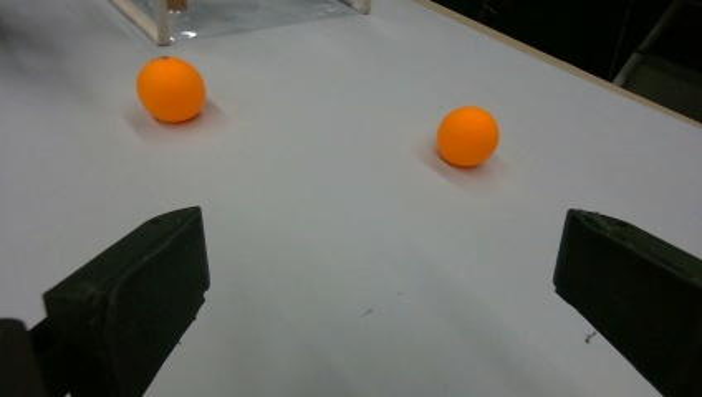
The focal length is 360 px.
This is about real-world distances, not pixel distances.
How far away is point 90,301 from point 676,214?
32.8cm

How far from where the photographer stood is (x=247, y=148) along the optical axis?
0.230 meters

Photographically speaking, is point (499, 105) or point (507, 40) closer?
point (499, 105)

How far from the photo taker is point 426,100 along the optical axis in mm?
308

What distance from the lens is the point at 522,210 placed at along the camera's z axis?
0.226 m

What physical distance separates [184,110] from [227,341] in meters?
0.149

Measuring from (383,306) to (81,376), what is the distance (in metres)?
0.127

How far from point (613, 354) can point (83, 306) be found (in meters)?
0.205

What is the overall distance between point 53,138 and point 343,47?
25.3cm

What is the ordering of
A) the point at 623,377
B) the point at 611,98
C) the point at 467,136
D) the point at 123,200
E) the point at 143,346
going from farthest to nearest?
1. the point at 611,98
2. the point at 467,136
3. the point at 123,200
4. the point at 623,377
5. the point at 143,346

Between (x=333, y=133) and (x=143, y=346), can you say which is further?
(x=333, y=133)

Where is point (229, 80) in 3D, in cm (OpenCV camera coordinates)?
(-9.6, -9.3, 28.4)

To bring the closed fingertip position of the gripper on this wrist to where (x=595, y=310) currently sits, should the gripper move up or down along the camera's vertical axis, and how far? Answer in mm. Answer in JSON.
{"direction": "down", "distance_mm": 19}

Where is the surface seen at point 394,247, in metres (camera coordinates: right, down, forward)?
(0.024, 0.026, 0.191)

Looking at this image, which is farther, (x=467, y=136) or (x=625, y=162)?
(x=625, y=162)

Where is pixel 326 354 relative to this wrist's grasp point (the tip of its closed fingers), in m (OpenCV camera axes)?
(-0.018, 0.058, 0.034)

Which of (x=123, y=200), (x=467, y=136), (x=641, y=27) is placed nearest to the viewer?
(x=123, y=200)

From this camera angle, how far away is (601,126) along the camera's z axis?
1.059 ft

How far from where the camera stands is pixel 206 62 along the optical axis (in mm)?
299

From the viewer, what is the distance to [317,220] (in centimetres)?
19.6

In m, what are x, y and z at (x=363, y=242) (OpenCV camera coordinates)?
(0.007, 0.023, 0.190)

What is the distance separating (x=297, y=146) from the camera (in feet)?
0.781

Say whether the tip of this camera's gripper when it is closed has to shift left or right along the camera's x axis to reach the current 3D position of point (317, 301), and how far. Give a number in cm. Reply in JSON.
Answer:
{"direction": "left", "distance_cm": 2.4}

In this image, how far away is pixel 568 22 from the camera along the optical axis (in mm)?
1551

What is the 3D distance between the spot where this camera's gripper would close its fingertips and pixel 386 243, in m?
0.082

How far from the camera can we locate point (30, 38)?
284 mm

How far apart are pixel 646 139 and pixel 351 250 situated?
0.304 meters
